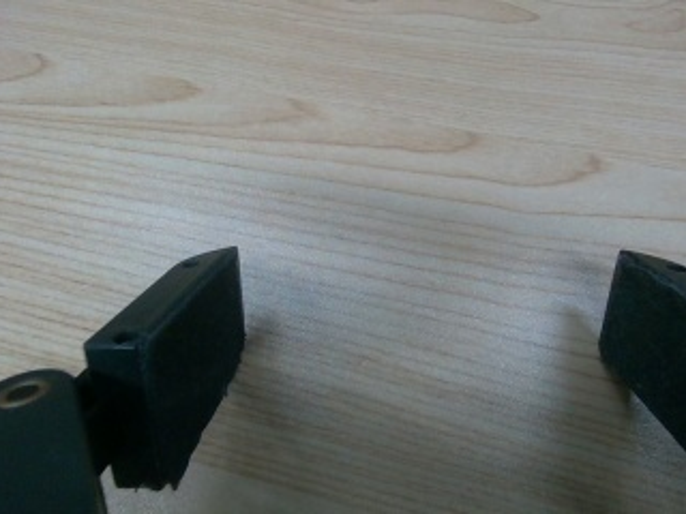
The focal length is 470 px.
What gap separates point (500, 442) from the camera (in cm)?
9.0

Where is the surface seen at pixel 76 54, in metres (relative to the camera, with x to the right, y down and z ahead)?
(-0.083, -0.064, 0.152)

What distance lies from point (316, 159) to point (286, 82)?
0.103ft

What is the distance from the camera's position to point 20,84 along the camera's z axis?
0.147m

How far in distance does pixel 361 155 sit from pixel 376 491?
0.267 ft

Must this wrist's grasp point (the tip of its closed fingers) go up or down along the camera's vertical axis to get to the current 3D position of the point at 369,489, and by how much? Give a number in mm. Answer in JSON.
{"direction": "down", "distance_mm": 38}

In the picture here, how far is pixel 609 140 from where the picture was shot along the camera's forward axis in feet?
0.403

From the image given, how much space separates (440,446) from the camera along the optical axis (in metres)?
0.091

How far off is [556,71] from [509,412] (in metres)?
0.103

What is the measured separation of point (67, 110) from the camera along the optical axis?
0.461 feet

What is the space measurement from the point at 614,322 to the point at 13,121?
163 millimetres

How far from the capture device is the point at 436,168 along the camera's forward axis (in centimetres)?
12.2

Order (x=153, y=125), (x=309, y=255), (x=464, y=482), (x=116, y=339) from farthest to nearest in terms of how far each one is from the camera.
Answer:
(x=153, y=125)
(x=309, y=255)
(x=464, y=482)
(x=116, y=339)

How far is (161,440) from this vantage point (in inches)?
2.53

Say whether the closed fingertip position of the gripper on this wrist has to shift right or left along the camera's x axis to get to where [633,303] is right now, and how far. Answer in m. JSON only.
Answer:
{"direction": "right", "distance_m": 0.033}

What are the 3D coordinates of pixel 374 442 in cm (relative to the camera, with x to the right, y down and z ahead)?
(0.6, 3.7, 9.2)

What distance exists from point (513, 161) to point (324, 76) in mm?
62

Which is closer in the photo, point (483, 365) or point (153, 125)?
point (483, 365)

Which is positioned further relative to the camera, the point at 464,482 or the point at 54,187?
the point at 54,187

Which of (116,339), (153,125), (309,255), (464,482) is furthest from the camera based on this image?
(153,125)

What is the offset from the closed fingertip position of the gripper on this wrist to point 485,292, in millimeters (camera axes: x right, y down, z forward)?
(16, 2, -6)

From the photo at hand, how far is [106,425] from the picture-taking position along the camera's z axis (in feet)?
0.205

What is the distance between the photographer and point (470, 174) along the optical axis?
121 mm

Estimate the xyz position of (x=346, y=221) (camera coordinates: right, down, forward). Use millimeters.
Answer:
(1, -9, 116)

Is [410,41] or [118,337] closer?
[118,337]

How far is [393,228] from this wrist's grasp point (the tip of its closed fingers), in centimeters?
1.5

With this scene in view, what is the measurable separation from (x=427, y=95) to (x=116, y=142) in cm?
8.9
